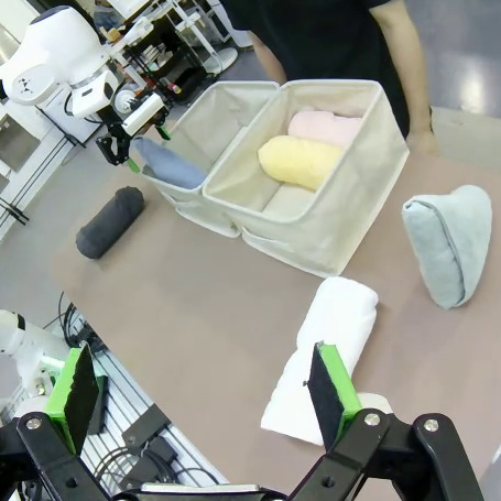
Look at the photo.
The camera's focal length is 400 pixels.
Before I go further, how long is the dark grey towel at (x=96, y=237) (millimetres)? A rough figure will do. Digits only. 208
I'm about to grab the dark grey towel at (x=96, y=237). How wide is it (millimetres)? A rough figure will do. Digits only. 79
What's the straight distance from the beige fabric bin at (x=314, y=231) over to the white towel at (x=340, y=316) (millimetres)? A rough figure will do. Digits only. 117
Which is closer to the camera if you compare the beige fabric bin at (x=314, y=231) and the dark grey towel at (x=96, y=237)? beige fabric bin
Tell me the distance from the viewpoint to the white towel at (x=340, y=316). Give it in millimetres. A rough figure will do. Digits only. 464
